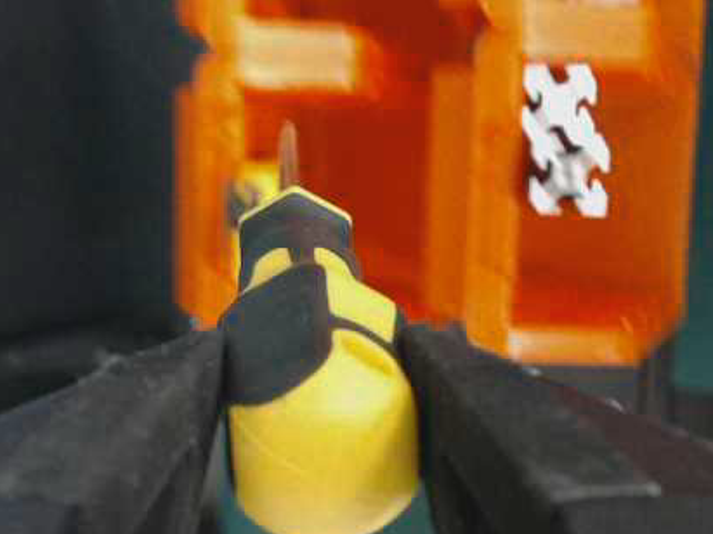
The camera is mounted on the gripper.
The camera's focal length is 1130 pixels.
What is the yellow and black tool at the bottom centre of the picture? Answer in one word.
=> Screwdriver
What's the depth to the point at <677, 14>? Tell me briefly.
=> That's 44.7 centimeters.
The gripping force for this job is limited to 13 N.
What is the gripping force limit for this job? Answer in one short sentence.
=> The gripping force limit is 13 N.
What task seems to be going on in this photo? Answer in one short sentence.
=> A gripper is moving a screwdriver to or from an orange storage bin.
Please tell me the depth of the point at <646, 500> as seen from the camera. Tell me briefly.
=> It's roughly 9.0 centimeters from the lens.
Compared with the point at <484, 75>, is the point at <153, 96> closer to the camera?
=> No.
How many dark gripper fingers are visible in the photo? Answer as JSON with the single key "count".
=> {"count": 2}
How far is the spot seen at <491, 198> from where the picture was taken? Tell me briefly.
=> Depth: 36.8 centimeters.
